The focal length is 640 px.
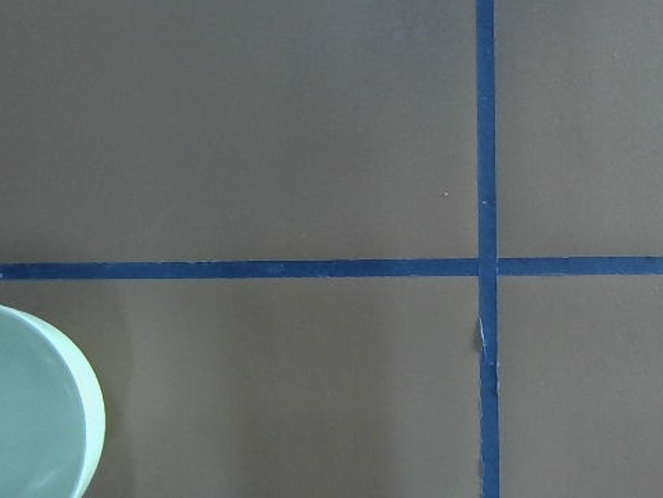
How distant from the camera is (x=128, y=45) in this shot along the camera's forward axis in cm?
39.2

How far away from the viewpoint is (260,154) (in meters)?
0.376

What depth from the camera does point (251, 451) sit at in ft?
1.215

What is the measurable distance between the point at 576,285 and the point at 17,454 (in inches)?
13.13

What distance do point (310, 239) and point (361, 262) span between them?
0.107ft

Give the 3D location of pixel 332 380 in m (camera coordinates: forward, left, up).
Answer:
(0.365, -0.001, -0.075)

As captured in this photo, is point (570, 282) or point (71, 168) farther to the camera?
point (71, 168)

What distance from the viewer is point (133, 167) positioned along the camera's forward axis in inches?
15.28

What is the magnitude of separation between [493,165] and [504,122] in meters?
0.025

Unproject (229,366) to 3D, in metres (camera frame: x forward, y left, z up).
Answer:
(0.374, 0.059, -0.068)

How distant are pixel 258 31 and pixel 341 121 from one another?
73 millimetres

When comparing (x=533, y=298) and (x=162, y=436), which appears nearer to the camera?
(x=533, y=298)

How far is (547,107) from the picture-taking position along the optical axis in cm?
35.2

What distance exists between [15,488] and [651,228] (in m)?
0.386

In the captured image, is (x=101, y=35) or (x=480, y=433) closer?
(x=480, y=433)

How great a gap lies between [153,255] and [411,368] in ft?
0.538

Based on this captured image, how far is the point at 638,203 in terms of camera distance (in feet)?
1.123

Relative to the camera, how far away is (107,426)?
0.386 metres

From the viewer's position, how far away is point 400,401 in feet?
1.175

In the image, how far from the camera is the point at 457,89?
360 mm

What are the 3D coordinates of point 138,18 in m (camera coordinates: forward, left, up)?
(0.391, 0.115, 0.137)
